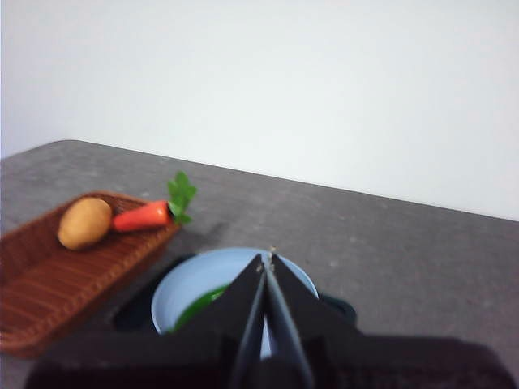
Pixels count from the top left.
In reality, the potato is 8.0 centimeters wide.
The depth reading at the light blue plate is 50.5 centimeters.
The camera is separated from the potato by 52.1 centimeters.
